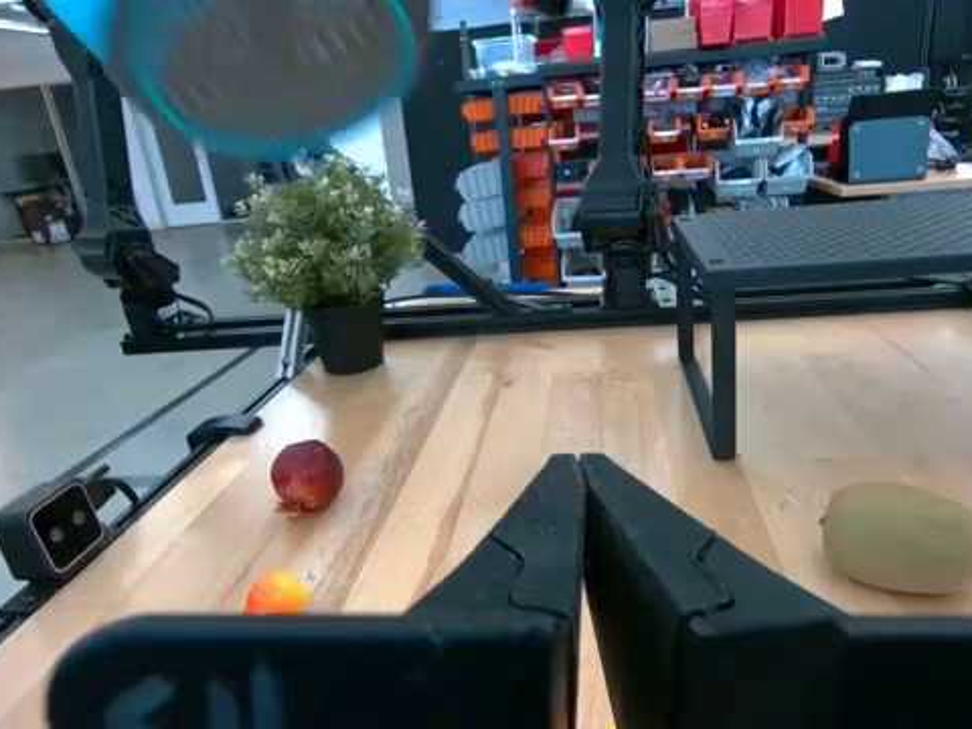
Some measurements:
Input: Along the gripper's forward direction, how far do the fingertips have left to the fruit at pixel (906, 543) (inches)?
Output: 6.5 inches.
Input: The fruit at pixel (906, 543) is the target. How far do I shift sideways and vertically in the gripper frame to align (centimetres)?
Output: Right 17.7 centimetres; down 13.1 centimetres.
